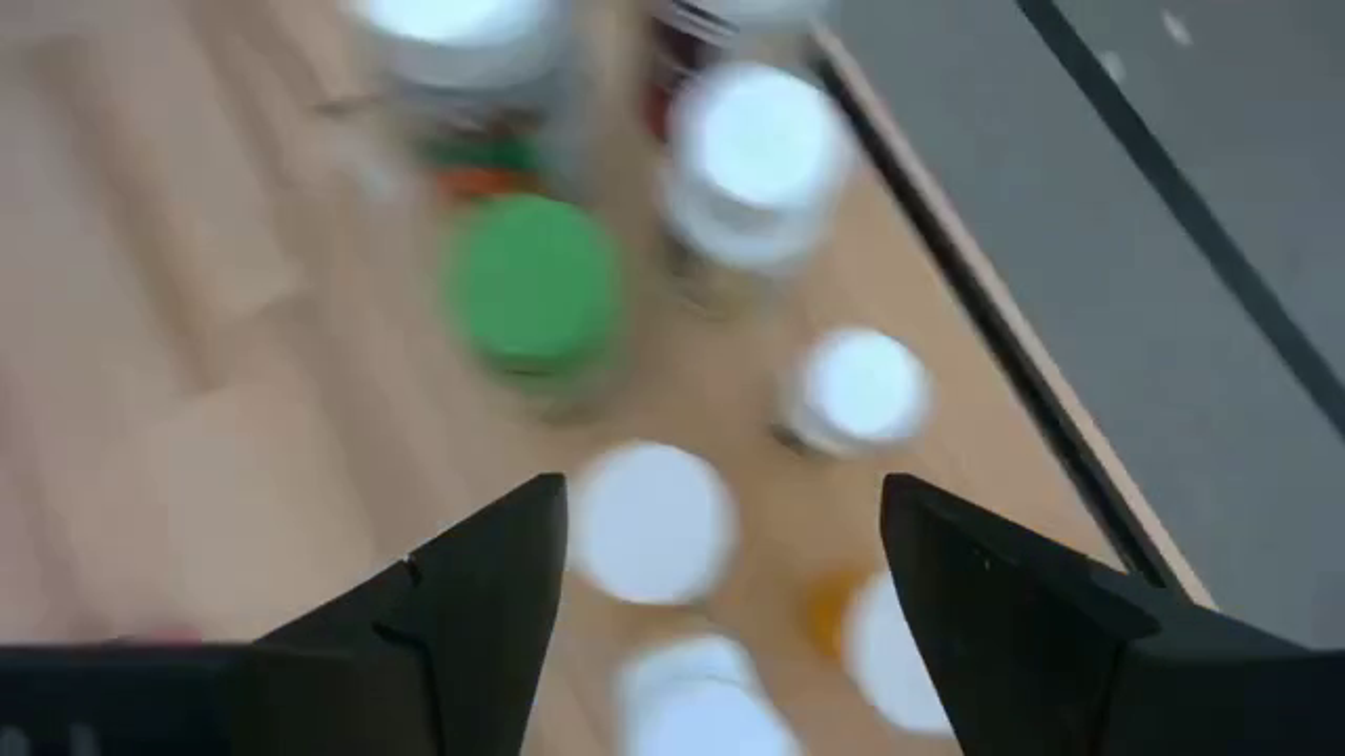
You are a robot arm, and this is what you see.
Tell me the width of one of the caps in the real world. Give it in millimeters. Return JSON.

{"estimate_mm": 44}

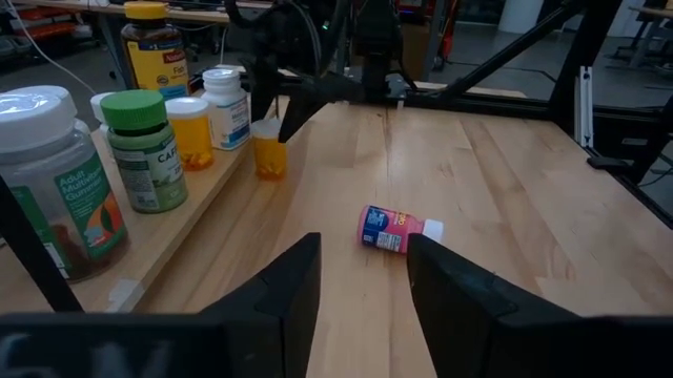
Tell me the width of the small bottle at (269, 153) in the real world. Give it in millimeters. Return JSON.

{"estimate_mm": 38}

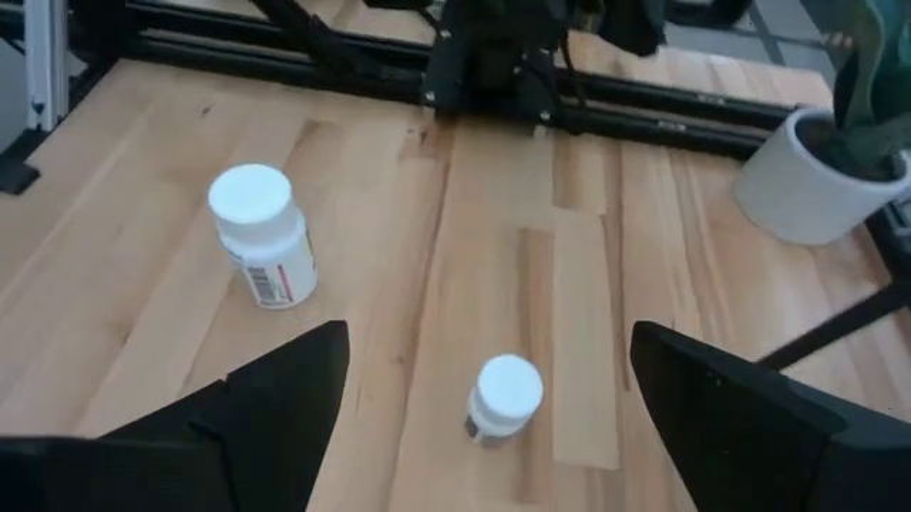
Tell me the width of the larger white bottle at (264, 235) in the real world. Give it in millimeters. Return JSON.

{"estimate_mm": 47}

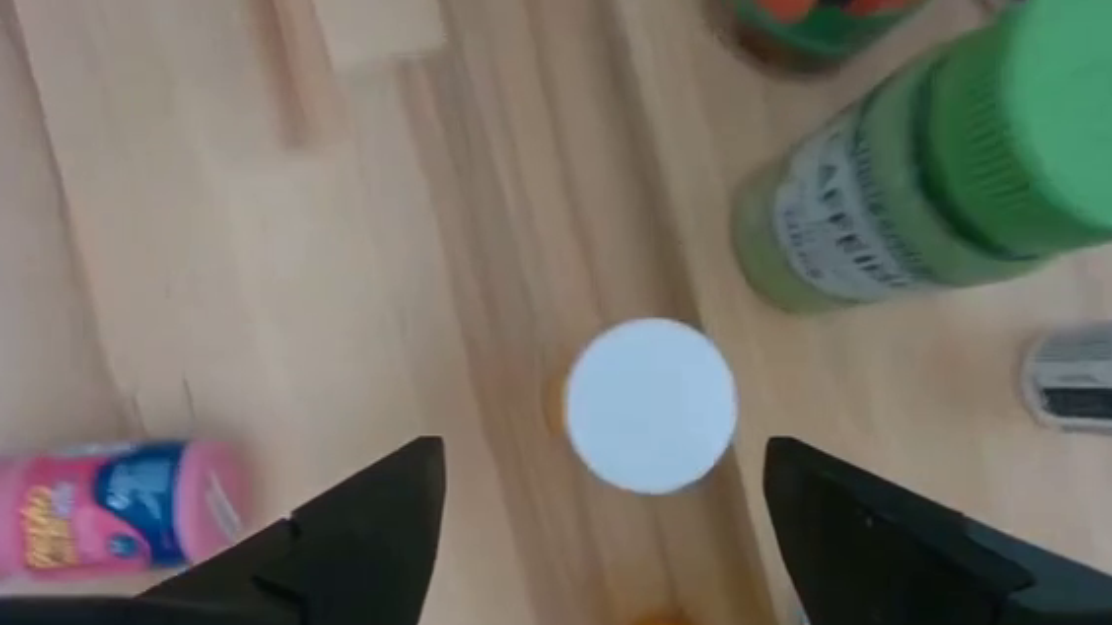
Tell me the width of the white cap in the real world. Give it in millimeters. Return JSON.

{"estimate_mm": 44}

